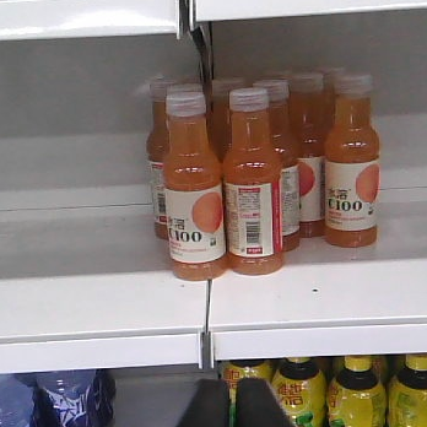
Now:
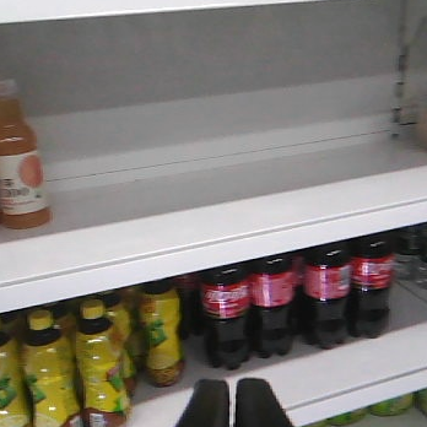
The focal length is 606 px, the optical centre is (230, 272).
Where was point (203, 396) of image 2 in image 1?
on the gripper
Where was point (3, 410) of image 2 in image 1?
out of view
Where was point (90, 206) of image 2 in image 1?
[422, 228]
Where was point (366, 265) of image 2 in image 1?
out of view
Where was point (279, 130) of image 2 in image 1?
out of view
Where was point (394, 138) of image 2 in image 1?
out of view
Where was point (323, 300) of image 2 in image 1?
out of view
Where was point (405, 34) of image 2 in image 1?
out of view
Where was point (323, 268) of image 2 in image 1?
out of view
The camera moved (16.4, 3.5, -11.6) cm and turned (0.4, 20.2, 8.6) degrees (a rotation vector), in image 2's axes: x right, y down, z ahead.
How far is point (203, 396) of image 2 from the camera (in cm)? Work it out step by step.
In image 1: it moves with the camera, so can't triangulate
Depth by eye ≈ 10.8 cm
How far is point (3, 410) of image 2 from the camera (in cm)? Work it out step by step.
In image 1: out of view, so can't triangulate
Depth by eye ≈ 83.5 cm
